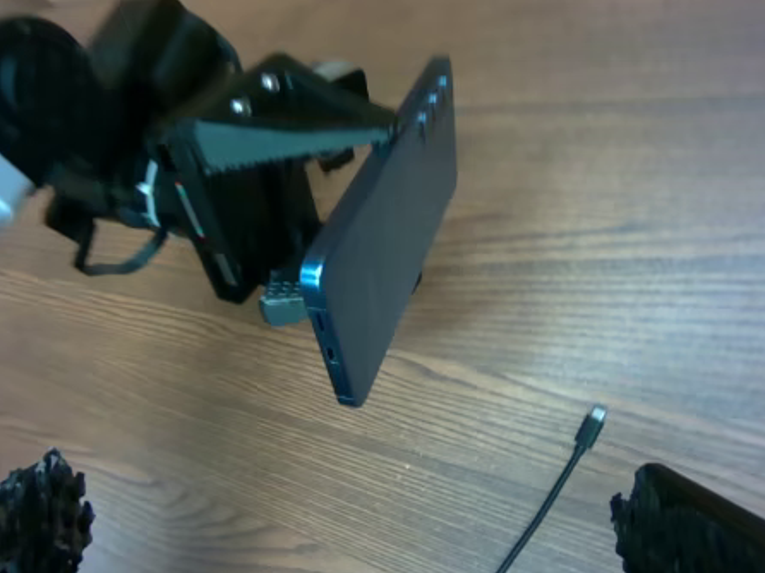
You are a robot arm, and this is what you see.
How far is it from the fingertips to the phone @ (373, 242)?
12.2 cm away.
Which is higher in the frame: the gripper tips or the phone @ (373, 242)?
In the frame, the phone @ (373, 242) appears higher than the gripper tips.
